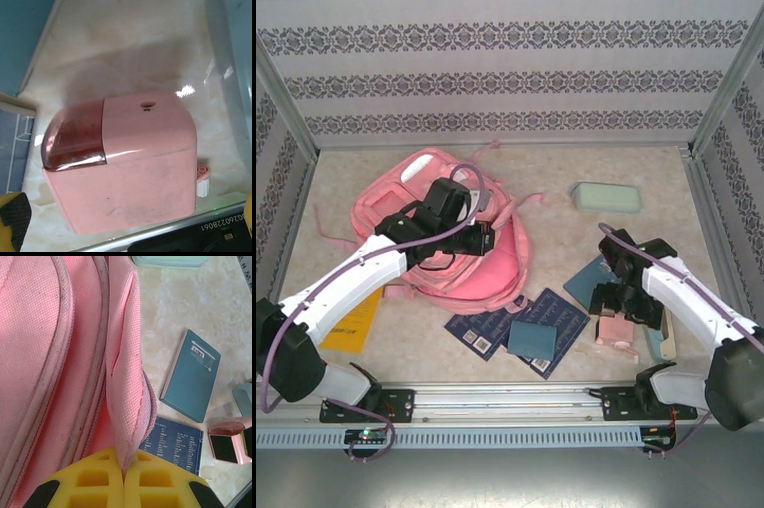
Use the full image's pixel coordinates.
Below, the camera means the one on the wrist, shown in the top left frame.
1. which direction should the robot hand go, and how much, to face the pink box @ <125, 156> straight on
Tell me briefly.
Approximately 0.6 cm to the left and 1.4 cm up.
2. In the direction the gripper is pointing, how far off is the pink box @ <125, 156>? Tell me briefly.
1.5 cm more.
